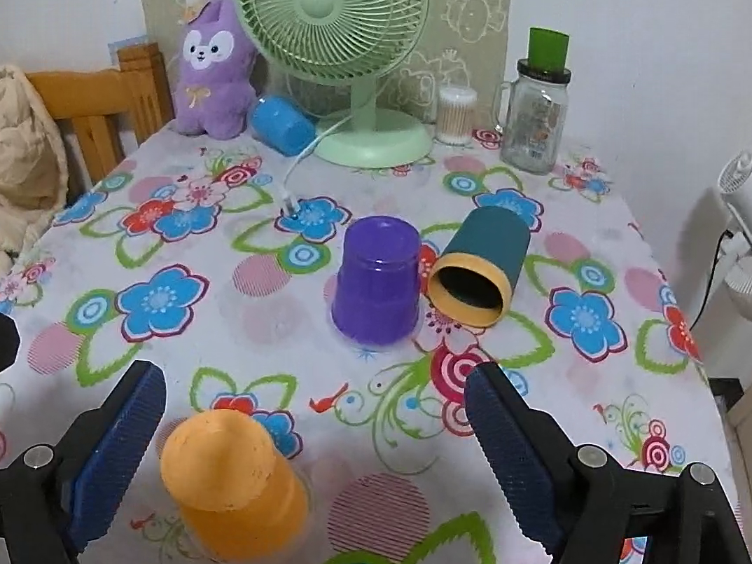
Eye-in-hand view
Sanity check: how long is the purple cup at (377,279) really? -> 9.3 cm
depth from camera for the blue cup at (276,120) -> 55.0 cm
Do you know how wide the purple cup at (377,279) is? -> 5.6 cm
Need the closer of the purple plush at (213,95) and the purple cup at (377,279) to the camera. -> The purple cup
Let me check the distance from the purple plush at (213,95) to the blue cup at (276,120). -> 12.0 cm
